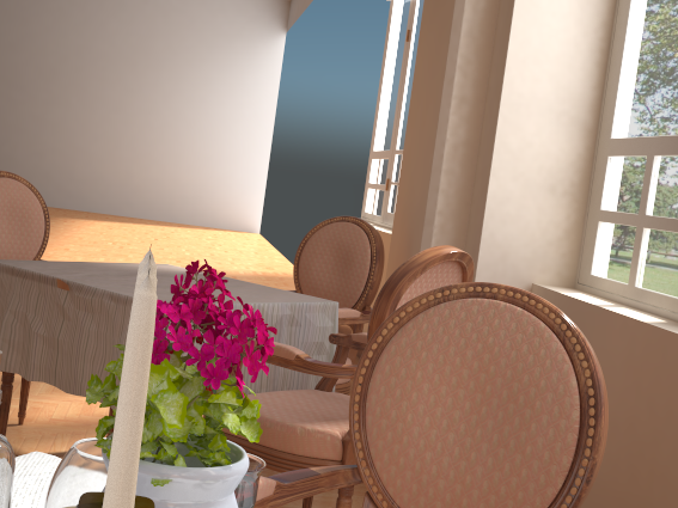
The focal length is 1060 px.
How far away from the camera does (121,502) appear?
0.47 m

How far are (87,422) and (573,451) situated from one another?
9.59ft

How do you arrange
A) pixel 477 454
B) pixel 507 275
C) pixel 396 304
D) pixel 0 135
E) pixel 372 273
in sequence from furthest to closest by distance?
pixel 0 135 > pixel 372 273 > pixel 507 275 > pixel 396 304 > pixel 477 454

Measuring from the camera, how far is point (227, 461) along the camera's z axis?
0.71 meters

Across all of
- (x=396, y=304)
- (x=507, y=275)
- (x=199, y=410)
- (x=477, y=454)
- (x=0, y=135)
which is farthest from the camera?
(x=0, y=135)

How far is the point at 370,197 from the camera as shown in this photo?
25.4ft

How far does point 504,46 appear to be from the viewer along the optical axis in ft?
11.9

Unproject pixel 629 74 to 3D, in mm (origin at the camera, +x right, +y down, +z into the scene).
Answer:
(938, -581, 3455)

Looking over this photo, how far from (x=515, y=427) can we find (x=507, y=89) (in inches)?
87.2

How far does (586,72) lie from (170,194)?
1470 cm

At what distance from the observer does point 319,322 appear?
3.28 metres

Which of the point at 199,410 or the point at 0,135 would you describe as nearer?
the point at 199,410

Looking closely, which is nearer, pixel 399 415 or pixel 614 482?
pixel 399 415

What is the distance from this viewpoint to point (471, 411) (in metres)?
1.58

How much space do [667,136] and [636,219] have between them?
0.28 m

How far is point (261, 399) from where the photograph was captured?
292cm

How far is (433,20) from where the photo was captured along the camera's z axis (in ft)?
13.3

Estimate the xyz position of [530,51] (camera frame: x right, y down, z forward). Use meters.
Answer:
(0.64, -0.68, 3.58)

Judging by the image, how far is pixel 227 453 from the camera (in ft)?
2.51

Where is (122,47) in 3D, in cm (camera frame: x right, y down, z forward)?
(-363, -346, 1752)

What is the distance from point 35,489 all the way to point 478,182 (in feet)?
9.00

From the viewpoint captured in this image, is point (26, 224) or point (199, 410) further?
point (26, 224)

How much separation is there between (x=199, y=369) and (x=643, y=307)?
2647mm
